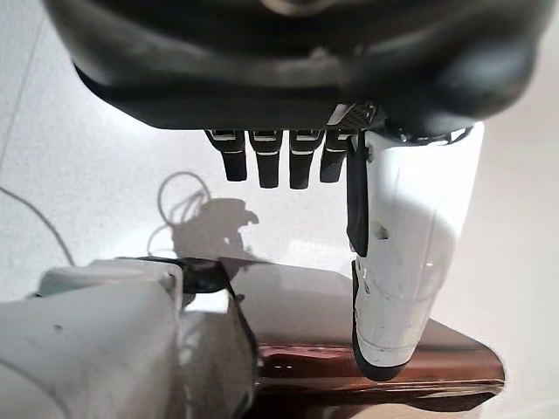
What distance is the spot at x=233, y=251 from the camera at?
Roughly 583 millimeters from the viewpoint.
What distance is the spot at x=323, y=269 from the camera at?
Roughly 640 millimeters from the viewpoint.
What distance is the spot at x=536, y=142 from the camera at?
Roughly 980 millimeters from the viewpoint.
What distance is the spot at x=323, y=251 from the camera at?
Roughly 648 millimeters from the viewpoint.
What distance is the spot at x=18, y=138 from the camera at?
Roughly 497 millimeters from the viewpoint.
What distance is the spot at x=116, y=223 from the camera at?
Roughly 522 millimeters from the viewpoint.
